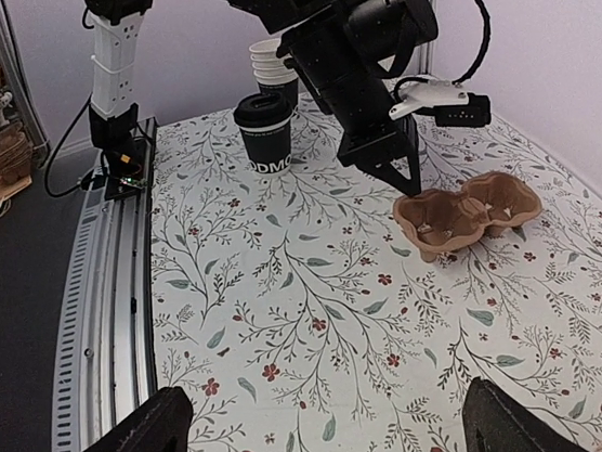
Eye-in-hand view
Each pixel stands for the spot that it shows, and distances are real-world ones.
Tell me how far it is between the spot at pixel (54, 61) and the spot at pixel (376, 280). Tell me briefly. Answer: Somewhere around 813 mm.
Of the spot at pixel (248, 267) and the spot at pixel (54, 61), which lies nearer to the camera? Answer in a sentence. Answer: The spot at pixel (248, 267) is nearer.
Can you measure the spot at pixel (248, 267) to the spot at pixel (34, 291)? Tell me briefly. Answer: Around 337 mm.
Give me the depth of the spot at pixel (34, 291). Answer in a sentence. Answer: The camera is 448 mm from the spot at pixel (34, 291).
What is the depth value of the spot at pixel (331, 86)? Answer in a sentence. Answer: That's 301 mm.
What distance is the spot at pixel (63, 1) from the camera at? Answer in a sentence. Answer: The spot at pixel (63, 1) sits about 578 mm away.
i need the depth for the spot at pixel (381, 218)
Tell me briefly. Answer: Somewhere near 497 mm.
